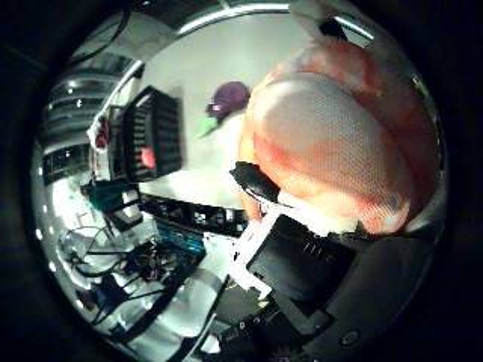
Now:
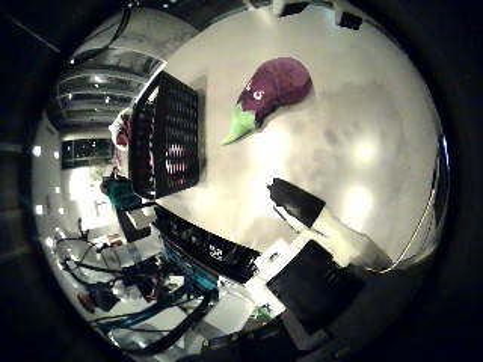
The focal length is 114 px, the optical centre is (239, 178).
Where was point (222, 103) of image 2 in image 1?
[195, 109]
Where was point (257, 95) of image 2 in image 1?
[215, 108]
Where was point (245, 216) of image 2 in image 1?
[216, 184]
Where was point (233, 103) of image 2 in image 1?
[202, 109]
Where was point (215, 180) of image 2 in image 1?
[193, 163]
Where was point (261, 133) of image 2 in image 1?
[221, 129]
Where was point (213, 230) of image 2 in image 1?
[195, 200]
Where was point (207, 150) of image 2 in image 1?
[186, 142]
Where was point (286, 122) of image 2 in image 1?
[235, 122]
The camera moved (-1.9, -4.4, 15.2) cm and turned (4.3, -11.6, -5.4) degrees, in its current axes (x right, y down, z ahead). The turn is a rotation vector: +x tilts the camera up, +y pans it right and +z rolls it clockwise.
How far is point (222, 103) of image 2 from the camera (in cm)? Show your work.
Same point in image 1: (195, 109)
Lens distortion: too large to triangulate
Depth: about 26.6 cm
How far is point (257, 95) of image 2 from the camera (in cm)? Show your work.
Same point in image 1: (215, 108)
Lens distortion: too large to triangulate
Depth: about 16.2 cm
